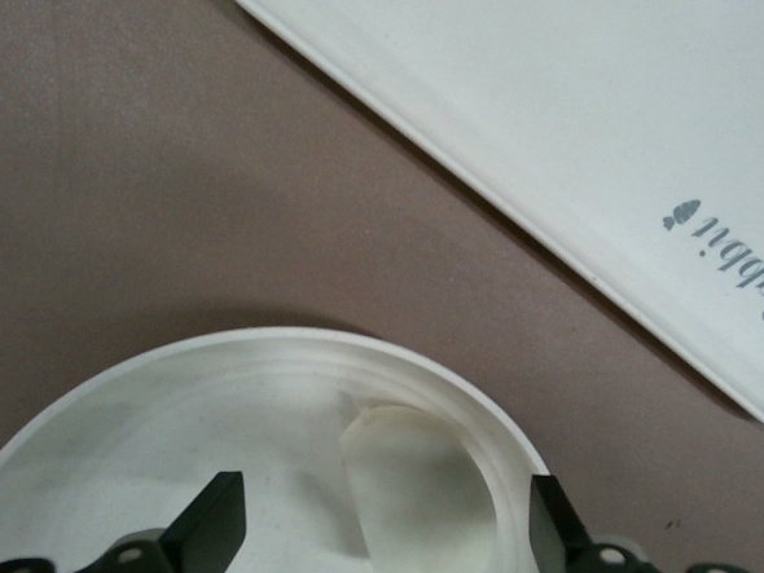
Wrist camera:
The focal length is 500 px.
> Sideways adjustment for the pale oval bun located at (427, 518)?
1.3 cm right
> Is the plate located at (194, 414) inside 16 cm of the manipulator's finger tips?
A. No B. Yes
B
